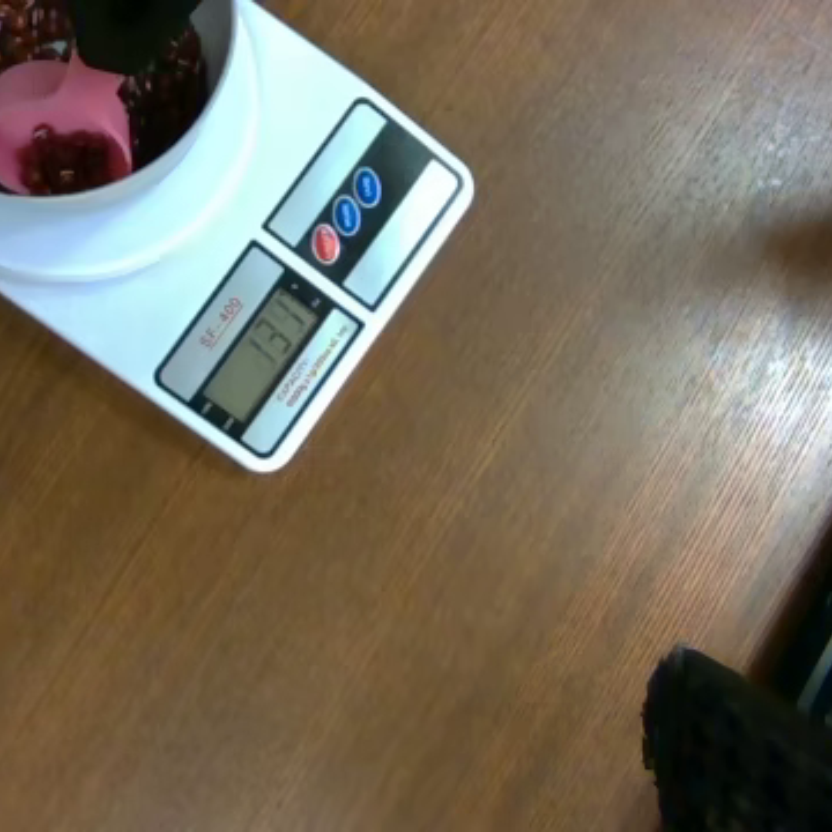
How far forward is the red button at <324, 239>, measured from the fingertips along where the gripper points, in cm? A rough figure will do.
Around 23 cm
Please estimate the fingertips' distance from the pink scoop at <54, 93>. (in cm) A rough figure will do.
Around 20 cm
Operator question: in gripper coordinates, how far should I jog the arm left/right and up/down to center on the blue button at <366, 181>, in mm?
23 mm to the right; 24 mm up
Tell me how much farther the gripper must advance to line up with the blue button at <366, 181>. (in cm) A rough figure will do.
Around 24 cm
